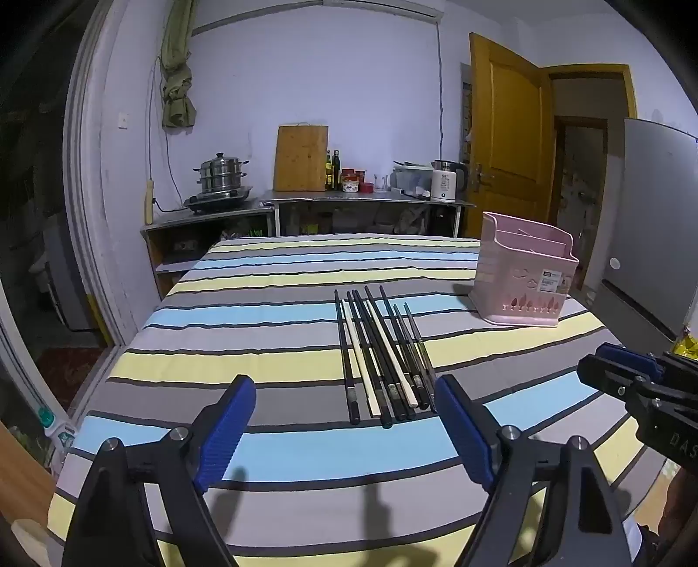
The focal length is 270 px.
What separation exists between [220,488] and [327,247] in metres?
0.521

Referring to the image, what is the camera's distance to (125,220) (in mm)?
911

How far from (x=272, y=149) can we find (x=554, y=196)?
3312 mm

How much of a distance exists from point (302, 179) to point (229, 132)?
0.605 meters

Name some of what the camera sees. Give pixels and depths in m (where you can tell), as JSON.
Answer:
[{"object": "striped tablecloth", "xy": [262, 340], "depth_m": 0.296}, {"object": "counter", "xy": [367, 201]}, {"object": "steel steamer pot", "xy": [222, 175], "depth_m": 1.190}, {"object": "yellow door", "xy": [506, 131], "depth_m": 1.234}, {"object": "white kettle", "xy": [445, 181], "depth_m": 1.283}, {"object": "pink utensil basket", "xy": [526, 275], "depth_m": 0.297}]

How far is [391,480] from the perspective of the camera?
0.519 ft

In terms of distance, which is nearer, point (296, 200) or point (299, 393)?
point (299, 393)

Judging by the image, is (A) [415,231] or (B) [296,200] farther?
(A) [415,231]

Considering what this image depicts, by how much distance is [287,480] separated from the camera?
15.7cm

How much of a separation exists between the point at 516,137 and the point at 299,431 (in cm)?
201.0

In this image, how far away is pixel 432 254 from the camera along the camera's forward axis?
1.875 feet

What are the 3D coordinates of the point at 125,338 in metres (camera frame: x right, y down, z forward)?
(-1.124, 0.175, 1.021)

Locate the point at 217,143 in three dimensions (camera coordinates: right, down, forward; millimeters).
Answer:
(-823, -1030, 1345)

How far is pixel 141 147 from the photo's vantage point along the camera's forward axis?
2.965ft

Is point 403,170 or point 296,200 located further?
point 403,170

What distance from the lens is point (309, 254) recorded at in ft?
1.805

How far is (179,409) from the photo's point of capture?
0.652 feet

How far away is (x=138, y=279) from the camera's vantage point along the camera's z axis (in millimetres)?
1077
